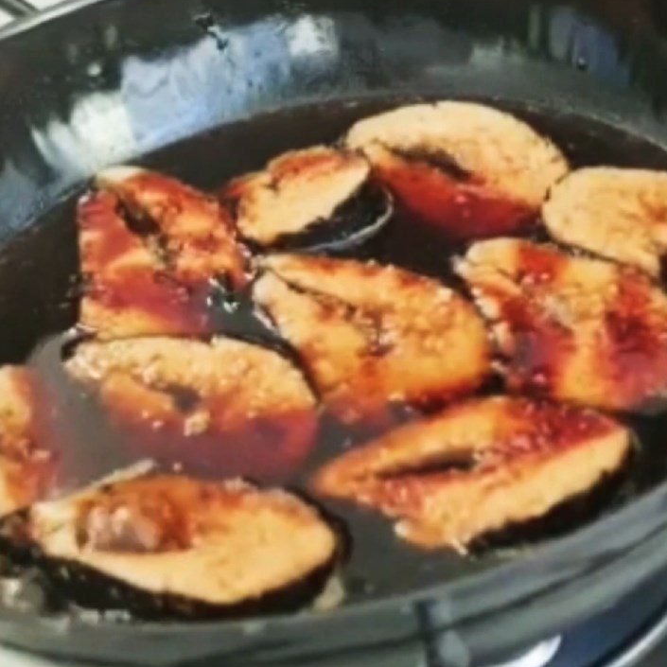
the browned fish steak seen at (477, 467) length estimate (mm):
100
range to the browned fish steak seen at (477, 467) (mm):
760
